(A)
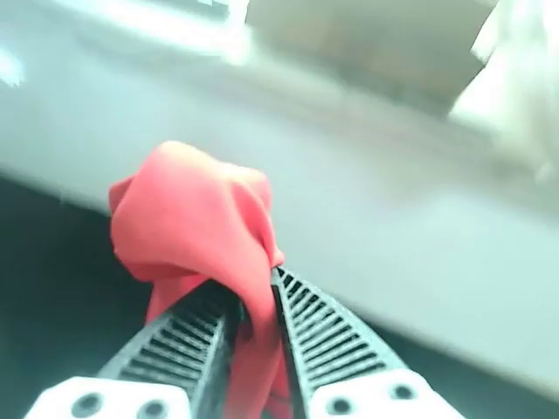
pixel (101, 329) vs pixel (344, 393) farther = Pixel (101, 329).
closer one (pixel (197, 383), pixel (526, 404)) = Pixel (197, 383).
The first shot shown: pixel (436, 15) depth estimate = 15.7 inches.
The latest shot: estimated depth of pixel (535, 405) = 17.6 inches.
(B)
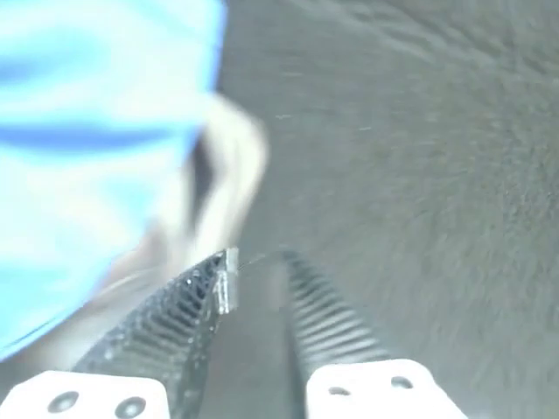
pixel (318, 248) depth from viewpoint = 8.6 inches.
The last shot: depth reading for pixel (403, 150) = 8.4 inches.
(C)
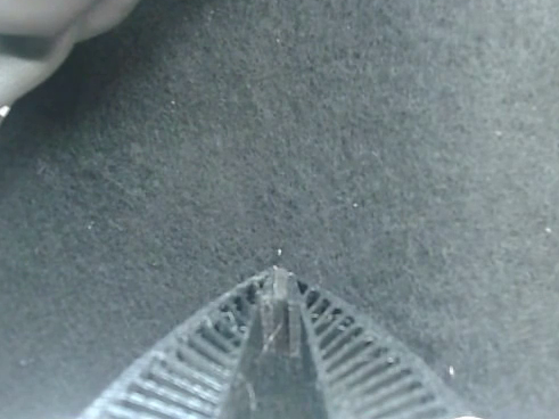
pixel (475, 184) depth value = 5.5 inches.
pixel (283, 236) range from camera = 5.7 inches.
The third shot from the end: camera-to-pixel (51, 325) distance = 15.8 inches.
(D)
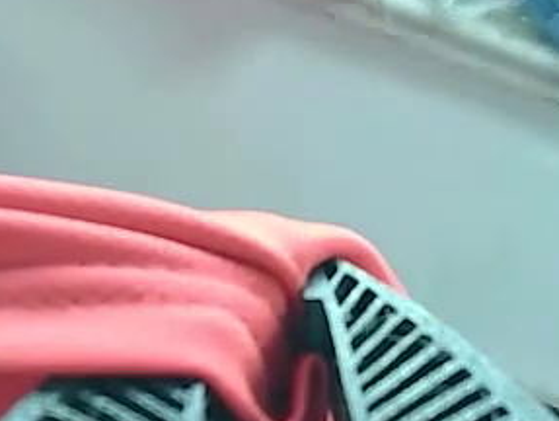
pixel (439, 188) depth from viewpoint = 26.0 inches.
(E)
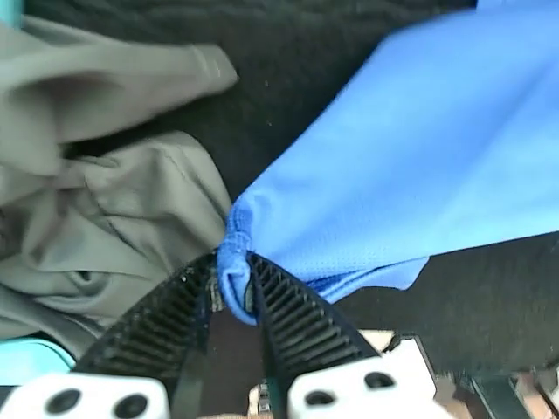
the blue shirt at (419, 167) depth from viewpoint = 6.9 inches.
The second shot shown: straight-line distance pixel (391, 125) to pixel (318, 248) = 3.0 inches.
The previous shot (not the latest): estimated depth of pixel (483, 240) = 27.3 inches.
